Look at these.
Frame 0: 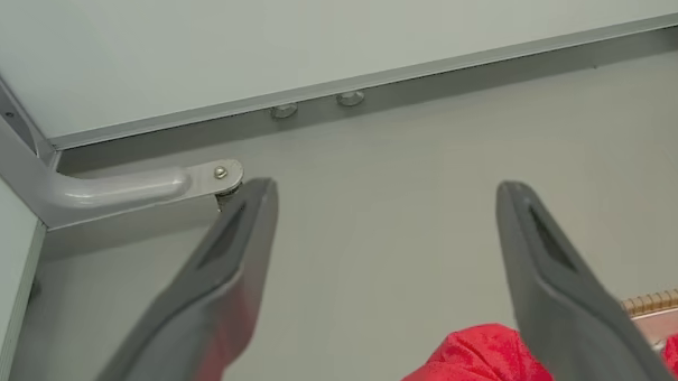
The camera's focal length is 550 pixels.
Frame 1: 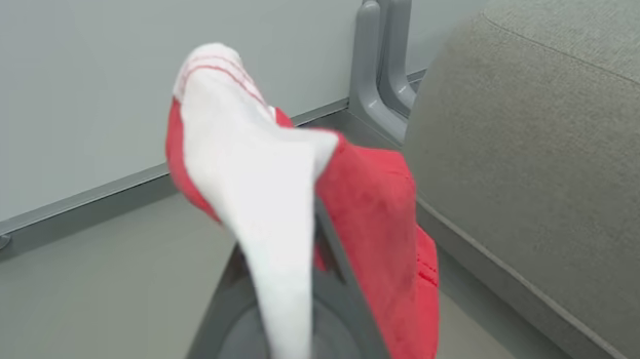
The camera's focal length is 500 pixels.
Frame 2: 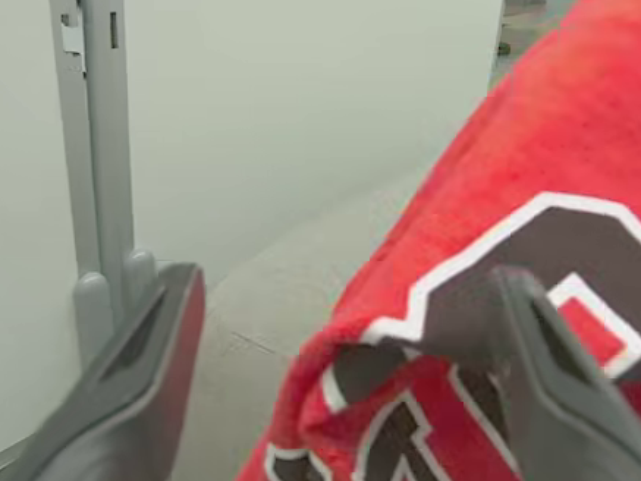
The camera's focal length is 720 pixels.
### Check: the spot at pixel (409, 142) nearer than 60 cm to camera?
No.

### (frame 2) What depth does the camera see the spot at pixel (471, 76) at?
About 139.1 cm.

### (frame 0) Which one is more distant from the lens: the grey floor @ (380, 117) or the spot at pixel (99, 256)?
The grey floor @ (380, 117).

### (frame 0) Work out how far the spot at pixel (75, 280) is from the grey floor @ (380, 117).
About 44.4 cm.

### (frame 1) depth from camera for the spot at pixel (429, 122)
About 55.2 cm.

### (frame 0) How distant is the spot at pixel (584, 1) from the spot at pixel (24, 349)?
About 77.2 cm.

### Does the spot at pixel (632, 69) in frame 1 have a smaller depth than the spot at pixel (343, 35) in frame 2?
Yes.

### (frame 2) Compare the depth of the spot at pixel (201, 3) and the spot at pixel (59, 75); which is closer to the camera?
The spot at pixel (59, 75).

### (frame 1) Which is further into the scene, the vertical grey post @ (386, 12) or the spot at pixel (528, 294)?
The vertical grey post @ (386, 12).

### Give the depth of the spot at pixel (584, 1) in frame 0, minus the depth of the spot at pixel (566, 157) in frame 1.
23.4 cm.

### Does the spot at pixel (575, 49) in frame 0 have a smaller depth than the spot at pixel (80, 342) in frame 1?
No.

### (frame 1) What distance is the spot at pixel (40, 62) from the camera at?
About 52.3 cm.

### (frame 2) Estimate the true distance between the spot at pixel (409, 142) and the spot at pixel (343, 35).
About 30.0 cm.

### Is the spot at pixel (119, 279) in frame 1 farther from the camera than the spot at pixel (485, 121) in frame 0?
No.

